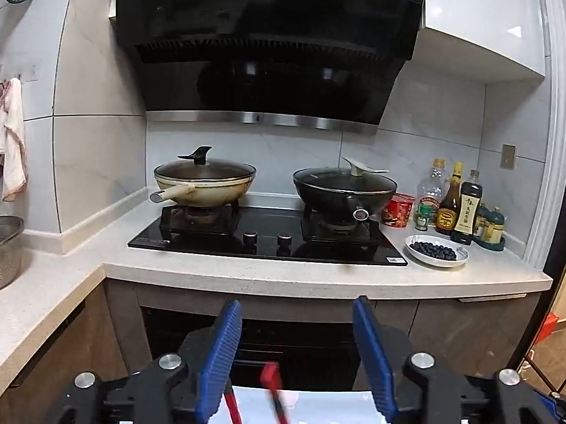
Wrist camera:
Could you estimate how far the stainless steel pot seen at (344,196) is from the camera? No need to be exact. Looking through the camera, the stainless steel pot seen at (344,196) is about 795 mm away.
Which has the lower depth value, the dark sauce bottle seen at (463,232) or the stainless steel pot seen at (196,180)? In this photo, of the dark sauce bottle seen at (463,232) and the stainless steel pot seen at (196,180), the one closer to the camera is the stainless steel pot.
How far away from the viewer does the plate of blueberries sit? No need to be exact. From the viewpoint of this photo, the plate of blueberries is 837 mm away.
